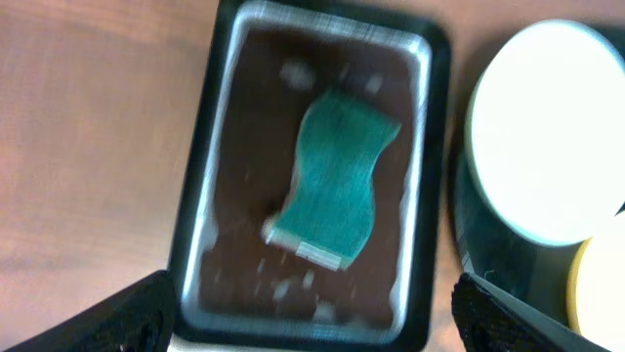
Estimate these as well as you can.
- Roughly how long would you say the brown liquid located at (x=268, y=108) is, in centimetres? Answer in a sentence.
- From one end to the other, the brown liquid located at (x=268, y=108) is roughly 23.8 cm.
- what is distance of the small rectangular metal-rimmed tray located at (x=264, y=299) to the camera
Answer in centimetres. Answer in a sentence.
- The distance from the camera to the small rectangular metal-rimmed tray located at (x=264, y=299) is 25.4 cm.
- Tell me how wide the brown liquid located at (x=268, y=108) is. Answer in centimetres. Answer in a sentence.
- The brown liquid located at (x=268, y=108) has a width of 15.9 cm.
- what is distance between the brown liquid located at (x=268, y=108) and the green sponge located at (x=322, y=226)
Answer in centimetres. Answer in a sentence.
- The direct distance between the brown liquid located at (x=268, y=108) and the green sponge located at (x=322, y=226) works out to 11.0 cm.
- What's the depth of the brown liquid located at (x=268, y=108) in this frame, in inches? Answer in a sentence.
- Seen from the camera, the brown liquid located at (x=268, y=108) lies at a depth of 10.7 in.
